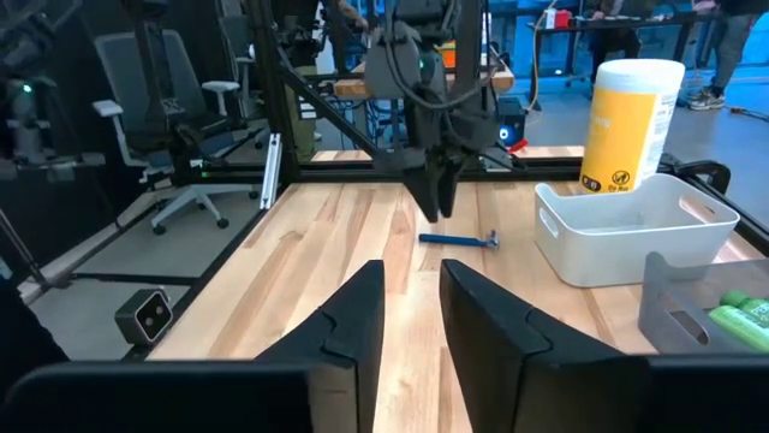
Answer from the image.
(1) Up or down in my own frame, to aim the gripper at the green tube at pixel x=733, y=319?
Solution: Down.
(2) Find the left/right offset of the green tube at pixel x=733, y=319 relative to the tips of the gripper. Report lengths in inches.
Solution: 12.8 inches to the right.
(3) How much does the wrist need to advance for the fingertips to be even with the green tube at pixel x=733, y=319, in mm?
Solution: 217 millimeters.
